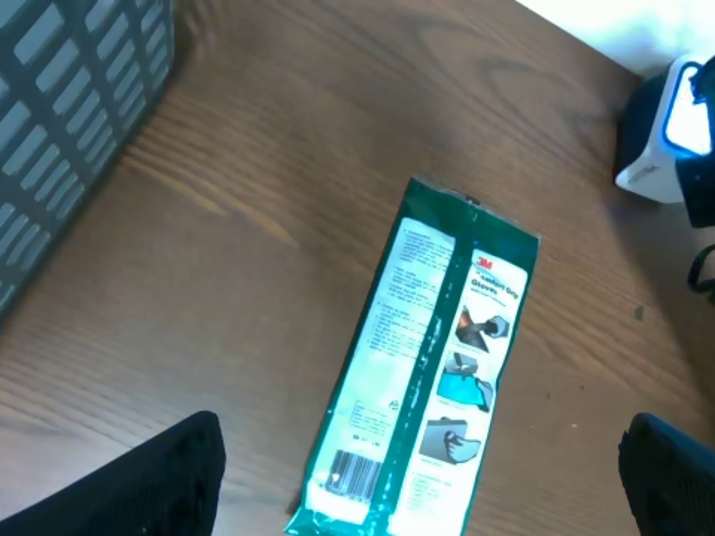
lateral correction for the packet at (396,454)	left
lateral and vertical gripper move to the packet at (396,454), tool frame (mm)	left by 16 / down by 221
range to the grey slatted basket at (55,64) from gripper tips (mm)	229
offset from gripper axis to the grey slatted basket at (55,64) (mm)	left by 158 / up by 60
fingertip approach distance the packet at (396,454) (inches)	7.9
